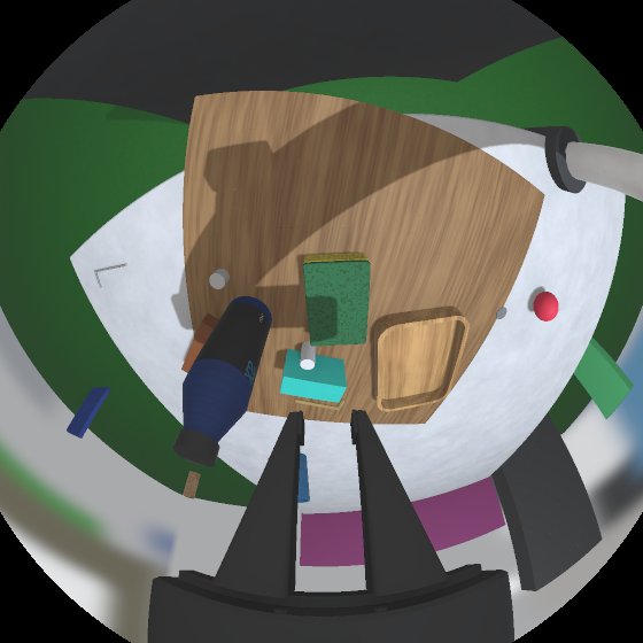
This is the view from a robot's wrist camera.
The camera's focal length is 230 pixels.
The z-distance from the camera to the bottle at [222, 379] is 146 millimeters.
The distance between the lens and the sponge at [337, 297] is 211 millimeters.
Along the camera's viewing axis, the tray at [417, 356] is 286 millimeters out.
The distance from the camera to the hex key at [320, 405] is 338 millimeters.
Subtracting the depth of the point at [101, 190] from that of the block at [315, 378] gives -362 millimeters.
